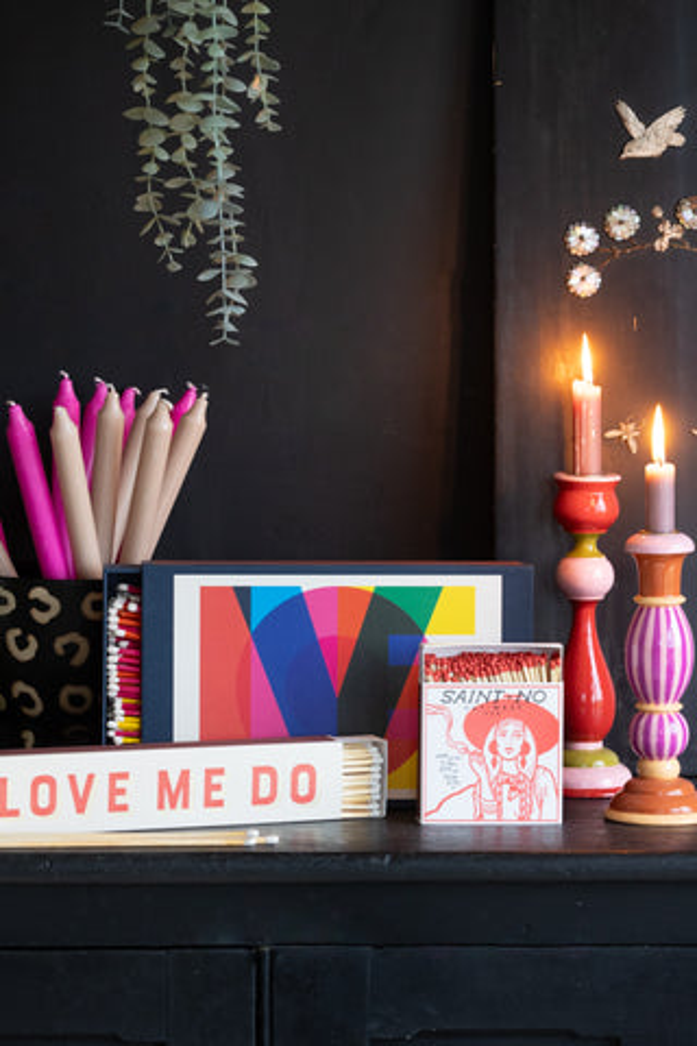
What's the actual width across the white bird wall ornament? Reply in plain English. 0.05 m
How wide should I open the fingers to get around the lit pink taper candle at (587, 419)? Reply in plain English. 0.02 m wide.
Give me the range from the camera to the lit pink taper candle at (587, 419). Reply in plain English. I'd estimate 1.57 m.
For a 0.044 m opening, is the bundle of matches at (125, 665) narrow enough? Yes.
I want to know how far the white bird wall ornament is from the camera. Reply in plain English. Its depth is about 1.64 m.
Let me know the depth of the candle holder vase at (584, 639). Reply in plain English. The candle holder vase at (584, 639) sits about 1.57 m away.
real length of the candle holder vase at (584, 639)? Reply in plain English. That's around 0.24 m.
